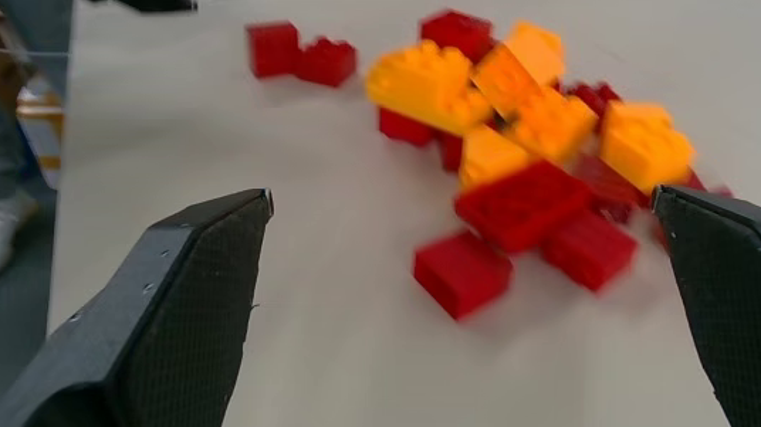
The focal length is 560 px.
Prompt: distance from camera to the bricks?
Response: About 29.5 centimetres from the camera.

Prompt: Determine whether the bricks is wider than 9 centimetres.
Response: no

